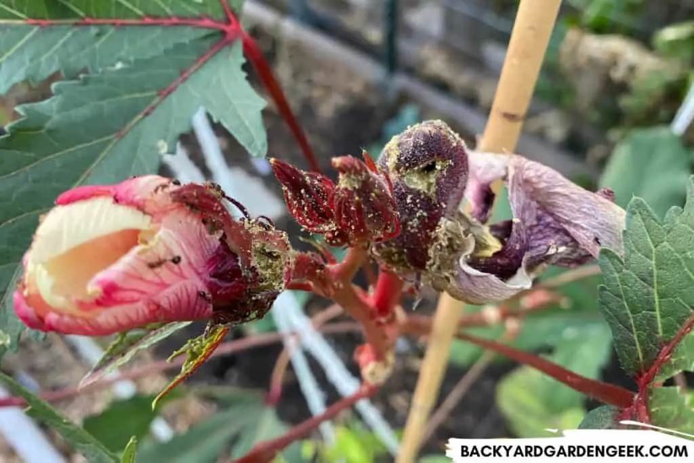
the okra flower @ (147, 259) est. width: 31 mm
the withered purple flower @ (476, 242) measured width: 40 mm
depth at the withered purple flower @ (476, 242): 275 mm
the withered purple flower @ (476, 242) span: 61 mm
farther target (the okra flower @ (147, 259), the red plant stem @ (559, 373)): The red plant stem
